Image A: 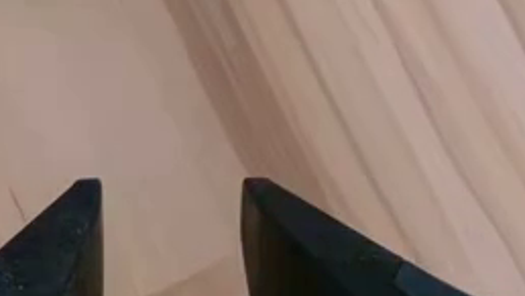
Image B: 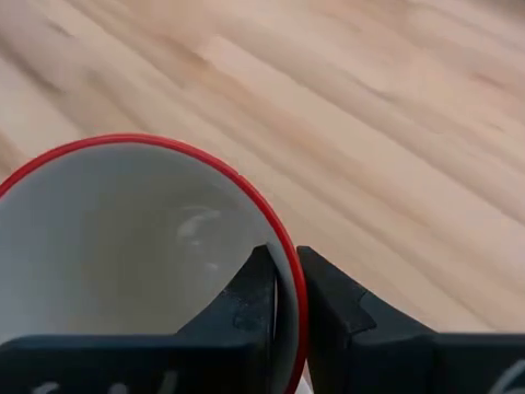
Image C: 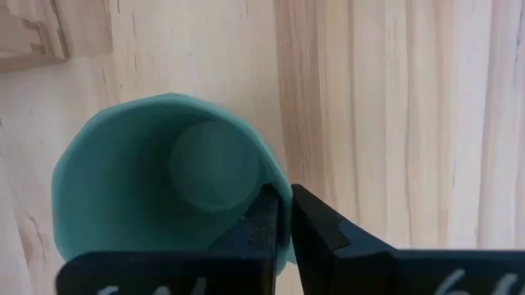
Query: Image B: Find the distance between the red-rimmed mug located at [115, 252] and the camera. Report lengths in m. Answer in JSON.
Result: {"answer_m": 0.124}
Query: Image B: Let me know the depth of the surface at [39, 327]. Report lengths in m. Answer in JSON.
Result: {"answer_m": 0.111}
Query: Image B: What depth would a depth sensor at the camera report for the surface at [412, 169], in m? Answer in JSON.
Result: {"answer_m": 0.213}
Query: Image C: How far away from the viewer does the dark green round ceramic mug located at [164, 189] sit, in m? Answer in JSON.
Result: {"answer_m": 0.171}
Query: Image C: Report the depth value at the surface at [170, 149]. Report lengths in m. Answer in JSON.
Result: {"answer_m": 0.180}
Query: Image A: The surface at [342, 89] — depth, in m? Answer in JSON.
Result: {"answer_m": 0.314}
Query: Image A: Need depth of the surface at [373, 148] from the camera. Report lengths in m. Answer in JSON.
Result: {"answer_m": 0.314}
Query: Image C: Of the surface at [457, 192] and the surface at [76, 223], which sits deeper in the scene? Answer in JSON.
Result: {"answer": "surface at [457, 192]"}
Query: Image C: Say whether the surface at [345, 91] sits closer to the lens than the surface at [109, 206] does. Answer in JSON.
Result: {"answer": false}
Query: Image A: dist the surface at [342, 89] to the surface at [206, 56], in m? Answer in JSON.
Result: {"answer_m": 0.063}
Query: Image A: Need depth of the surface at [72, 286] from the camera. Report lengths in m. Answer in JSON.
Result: {"answer_m": 0.070}
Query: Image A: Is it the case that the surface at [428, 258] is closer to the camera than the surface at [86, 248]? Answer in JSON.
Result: {"answer": false}
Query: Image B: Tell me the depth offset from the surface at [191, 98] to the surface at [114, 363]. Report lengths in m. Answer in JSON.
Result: {"answer_m": -0.216}
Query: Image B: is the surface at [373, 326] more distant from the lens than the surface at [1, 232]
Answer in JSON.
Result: {"answer": false}
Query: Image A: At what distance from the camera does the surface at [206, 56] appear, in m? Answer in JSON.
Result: {"answer_m": 0.301}
